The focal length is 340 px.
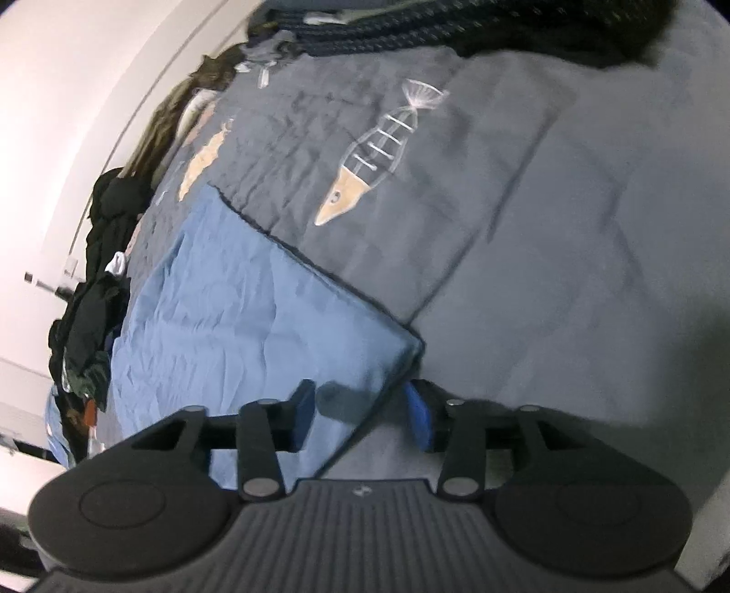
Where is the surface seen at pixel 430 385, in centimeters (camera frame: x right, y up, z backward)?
(2.9, -3.2, -13.7)

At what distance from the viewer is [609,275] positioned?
10.2 centimetres

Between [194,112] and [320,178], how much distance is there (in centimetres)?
128.1

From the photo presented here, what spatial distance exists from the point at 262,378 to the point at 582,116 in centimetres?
24.0

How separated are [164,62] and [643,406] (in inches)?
74.09

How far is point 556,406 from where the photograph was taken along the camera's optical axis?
0.340ft

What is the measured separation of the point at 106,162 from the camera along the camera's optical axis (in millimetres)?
1227

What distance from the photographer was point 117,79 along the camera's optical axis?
3.387ft

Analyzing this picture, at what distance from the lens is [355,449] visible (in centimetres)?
15.4

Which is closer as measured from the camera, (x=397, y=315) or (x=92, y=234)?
(x=397, y=315)

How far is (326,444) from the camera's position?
162 mm

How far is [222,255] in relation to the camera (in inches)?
12.78

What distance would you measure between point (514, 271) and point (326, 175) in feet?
0.590

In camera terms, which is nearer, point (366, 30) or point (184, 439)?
point (184, 439)

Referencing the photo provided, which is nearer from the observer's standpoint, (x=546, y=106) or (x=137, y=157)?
(x=546, y=106)

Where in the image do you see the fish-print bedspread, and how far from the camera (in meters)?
(365,159), 0.229 meters

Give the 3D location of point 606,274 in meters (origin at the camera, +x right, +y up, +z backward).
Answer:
(0.092, 0.013, -0.103)

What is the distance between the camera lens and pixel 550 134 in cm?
13.4
